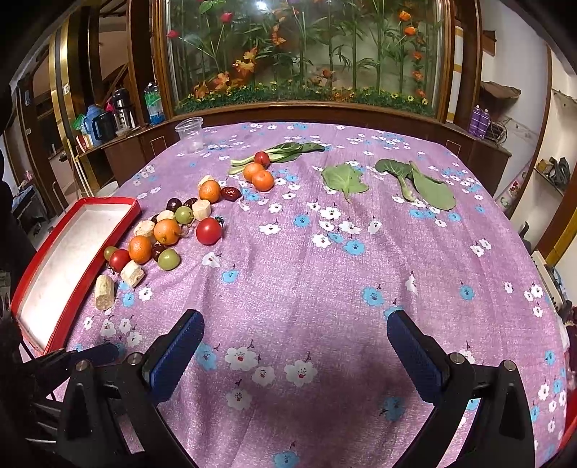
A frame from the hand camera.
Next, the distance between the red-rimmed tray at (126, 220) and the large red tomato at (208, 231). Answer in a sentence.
The direct distance between the red-rimmed tray at (126, 220) and the large red tomato at (208, 231) works out to 16.7 cm.

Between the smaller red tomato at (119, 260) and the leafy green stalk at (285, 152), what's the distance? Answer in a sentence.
The distance separating the smaller red tomato at (119, 260) and the leafy green stalk at (285, 152) is roughly 36.4 cm.

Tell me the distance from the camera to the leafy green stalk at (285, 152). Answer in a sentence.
In this image, the depth of the leafy green stalk at (285, 152) is roughly 43.1 cm.

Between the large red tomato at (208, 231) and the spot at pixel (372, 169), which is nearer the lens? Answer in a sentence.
For the spot at pixel (372, 169) versus the large red tomato at (208, 231), closer to the camera is the large red tomato at (208, 231).

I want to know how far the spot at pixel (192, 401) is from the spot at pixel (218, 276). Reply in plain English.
Straight-line distance, the spot at pixel (192, 401) to the spot at pixel (218, 276): 13.0 cm.

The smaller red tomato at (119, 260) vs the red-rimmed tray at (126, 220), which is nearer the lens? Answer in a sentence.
In the depth comparison of the smaller red tomato at (119, 260) and the red-rimmed tray at (126, 220), the closer one is the smaller red tomato.

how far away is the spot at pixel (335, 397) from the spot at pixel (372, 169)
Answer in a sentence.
In the real scene, the spot at pixel (372, 169) and the spot at pixel (335, 397) are separated by 39.5 cm, point to point.

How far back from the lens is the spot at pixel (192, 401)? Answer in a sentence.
The camera's distance to the spot at pixel (192, 401) comes out to 13.2 cm.

